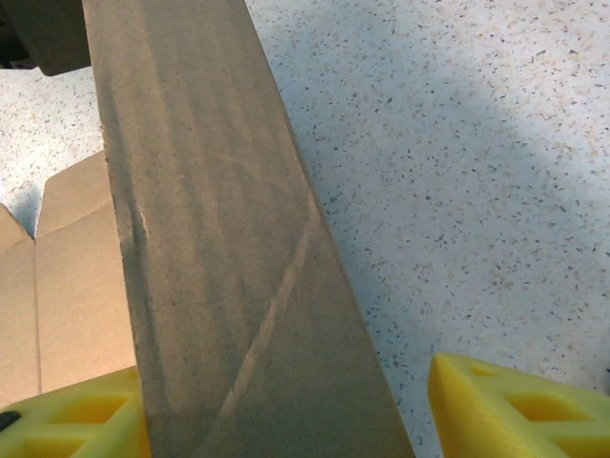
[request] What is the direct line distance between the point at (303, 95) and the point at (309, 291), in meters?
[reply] Estimated: 0.240 meters.
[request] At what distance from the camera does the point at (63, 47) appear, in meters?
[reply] The point at (63, 47) sits about 0.170 meters away.
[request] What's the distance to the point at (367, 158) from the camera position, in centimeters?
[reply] Approximately 26.1 centimeters.
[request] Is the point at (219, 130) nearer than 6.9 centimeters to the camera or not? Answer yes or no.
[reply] No
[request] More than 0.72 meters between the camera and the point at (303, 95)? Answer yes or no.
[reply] No
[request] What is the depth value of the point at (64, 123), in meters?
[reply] 0.354 meters, roughly.
